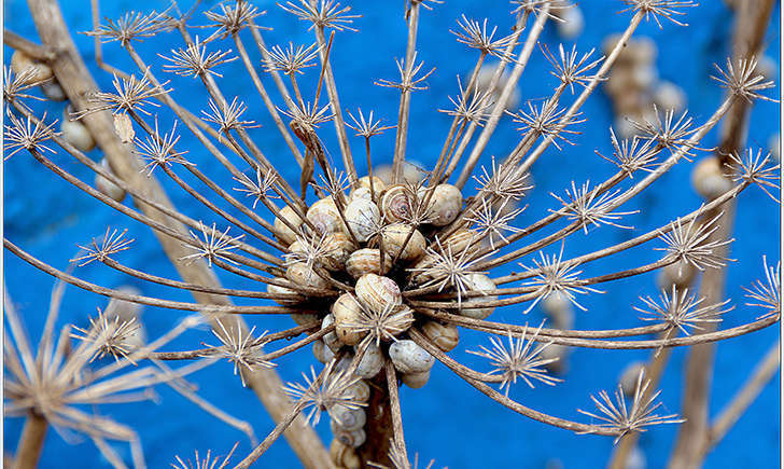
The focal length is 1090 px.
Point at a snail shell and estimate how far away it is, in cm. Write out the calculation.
Position in the image: (347, 317)
Endpoints: (344, 293), (350, 344)
Size in the image = √((350 − 344)² + (344 − 293)²) = 51 px
Real size ≈ 1.2 cm
Depth = focal length × real size ÷ size in the image = 1090 × 1.2 ÷ 51 = 25.6 cm
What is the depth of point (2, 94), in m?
0.290
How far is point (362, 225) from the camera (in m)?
0.283
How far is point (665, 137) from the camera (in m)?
0.285
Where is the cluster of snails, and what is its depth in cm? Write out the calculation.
Position in the image: (372, 281)
Endpoints: (348, 465), (385, 182)
Size in the image = √((385 − 348)² + (465 − 182)²) = 285 px
Real size ≈ 7.4 cm
Depth = focal length × real size ÷ size in the image = 1090 × 7.4 ÷ 285 = 28.3 cm
